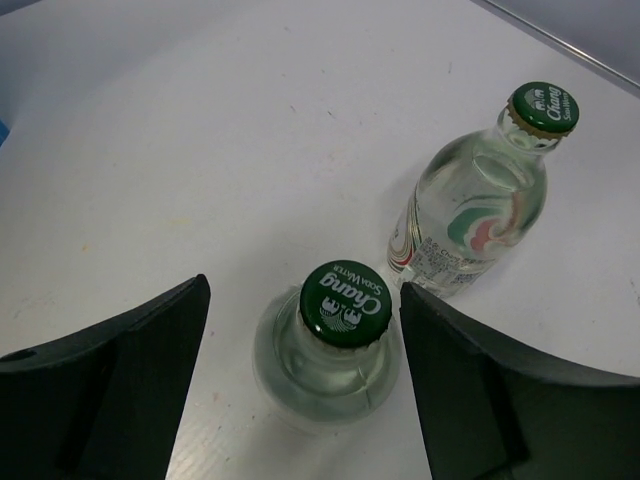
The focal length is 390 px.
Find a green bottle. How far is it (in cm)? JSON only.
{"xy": [478, 195], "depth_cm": 18.4}
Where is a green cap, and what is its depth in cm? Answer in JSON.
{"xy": [345, 297], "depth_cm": 11.2}
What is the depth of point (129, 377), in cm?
8.9
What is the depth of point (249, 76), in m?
0.389
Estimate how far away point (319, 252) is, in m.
0.305
